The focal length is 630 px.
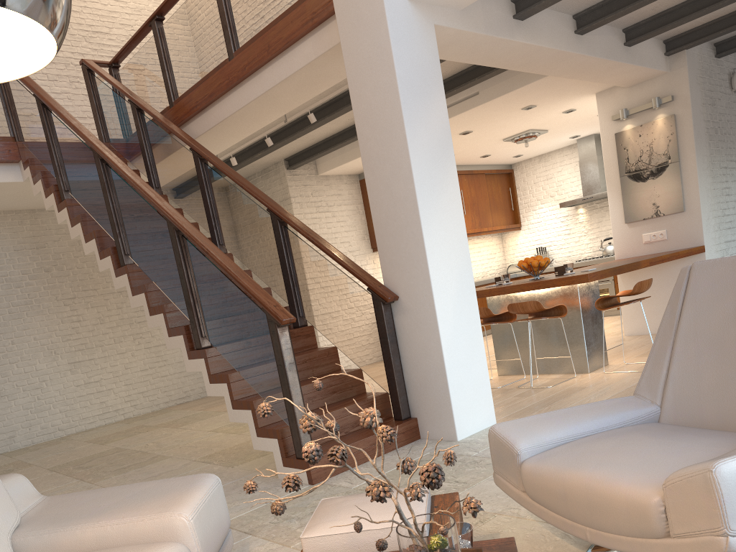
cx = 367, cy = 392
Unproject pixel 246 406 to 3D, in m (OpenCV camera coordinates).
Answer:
(-0.83, 0.09, 4.27)

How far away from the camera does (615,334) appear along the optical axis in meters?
7.86

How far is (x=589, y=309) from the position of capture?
575cm

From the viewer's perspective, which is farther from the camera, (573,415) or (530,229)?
(530,229)

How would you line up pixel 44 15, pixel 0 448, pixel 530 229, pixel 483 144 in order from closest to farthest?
1. pixel 44 15
2. pixel 0 448
3. pixel 483 144
4. pixel 530 229

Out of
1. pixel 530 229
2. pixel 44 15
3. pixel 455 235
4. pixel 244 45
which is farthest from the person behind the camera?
pixel 530 229

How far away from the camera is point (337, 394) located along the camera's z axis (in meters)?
4.67

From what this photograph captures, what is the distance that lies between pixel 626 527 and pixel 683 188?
609cm

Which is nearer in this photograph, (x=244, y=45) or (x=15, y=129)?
(x=244, y=45)

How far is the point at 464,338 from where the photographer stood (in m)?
4.33

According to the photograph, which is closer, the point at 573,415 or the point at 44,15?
the point at 44,15

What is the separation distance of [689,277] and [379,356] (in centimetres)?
245

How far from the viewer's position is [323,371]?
4.90 metres

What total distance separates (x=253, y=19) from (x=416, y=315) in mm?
2958

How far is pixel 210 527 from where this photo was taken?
7.75 feet

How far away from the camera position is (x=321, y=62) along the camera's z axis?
4761mm

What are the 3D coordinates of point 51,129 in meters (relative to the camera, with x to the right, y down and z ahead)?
(-2.89, -2.40, 5.72)

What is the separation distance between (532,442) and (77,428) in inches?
289

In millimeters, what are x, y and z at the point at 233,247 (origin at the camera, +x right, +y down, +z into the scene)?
(-1213, -1307, 5639)

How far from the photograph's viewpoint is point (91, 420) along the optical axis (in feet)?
27.3

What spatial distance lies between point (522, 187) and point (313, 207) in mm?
4348

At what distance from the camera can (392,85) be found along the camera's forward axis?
3949 mm

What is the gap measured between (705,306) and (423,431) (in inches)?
95.2
